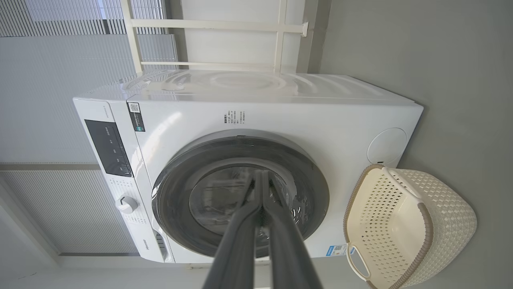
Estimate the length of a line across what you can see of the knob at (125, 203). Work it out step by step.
Actual size: about 5.3 cm
Edges: (119, 197), (133, 211)
Size in the image = sqrt((133 - 119)^2 + (211 - 197)^2) = 20 px
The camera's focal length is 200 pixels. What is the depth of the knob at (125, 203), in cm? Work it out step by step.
Depth = focal length * actual size / size in the image = 200 * 5.3 / 20 = 53.0 cm
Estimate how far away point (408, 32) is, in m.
0.499
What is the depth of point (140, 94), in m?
0.438
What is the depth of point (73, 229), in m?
1.667
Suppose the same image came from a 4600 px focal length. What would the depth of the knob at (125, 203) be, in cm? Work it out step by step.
Depth = focal length * actual size / size in the image = 4600 * 5.3 / 20 = 1219.0 cm
